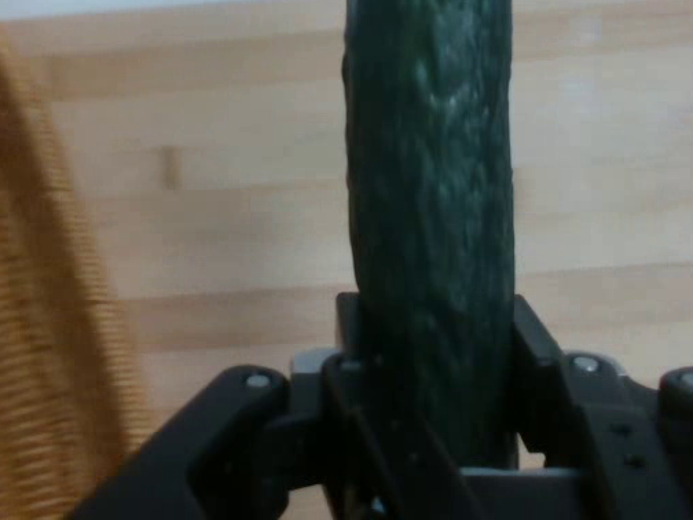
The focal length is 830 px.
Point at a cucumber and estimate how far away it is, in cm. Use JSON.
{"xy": [432, 164], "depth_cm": 14.4}
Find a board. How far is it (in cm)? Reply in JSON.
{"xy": [227, 205], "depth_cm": 38.1}
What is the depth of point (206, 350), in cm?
36.9
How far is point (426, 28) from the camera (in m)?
0.144
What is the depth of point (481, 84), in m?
0.146
